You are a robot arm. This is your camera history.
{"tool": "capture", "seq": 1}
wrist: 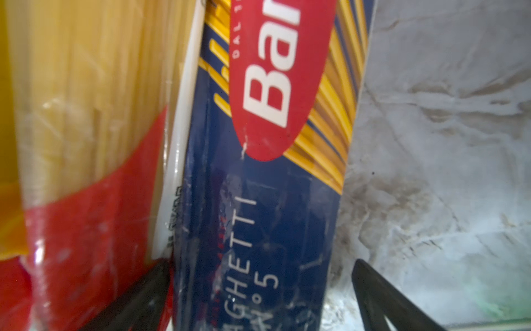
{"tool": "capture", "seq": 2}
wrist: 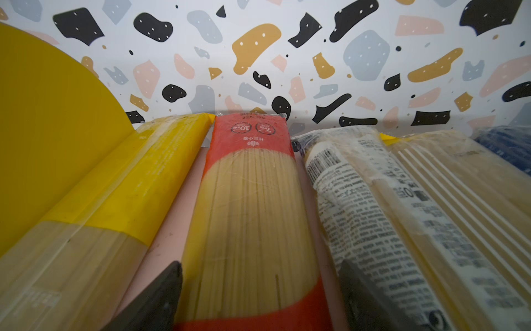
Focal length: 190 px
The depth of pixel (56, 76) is 13.8 centimetres.
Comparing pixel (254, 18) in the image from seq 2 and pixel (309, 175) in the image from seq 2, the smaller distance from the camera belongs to pixel (309, 175) in the image from seq 2.
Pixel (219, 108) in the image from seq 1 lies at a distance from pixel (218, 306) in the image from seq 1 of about 7.6 centimetres.
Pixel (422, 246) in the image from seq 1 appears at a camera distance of 10.5 centimetres.
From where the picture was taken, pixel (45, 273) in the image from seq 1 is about 5.8 centimetres away.
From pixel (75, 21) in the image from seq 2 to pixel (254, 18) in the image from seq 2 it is 23.2 centimetres.
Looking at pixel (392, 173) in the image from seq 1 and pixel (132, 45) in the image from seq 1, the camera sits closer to pixel (132, 45) in the image from seq 1.
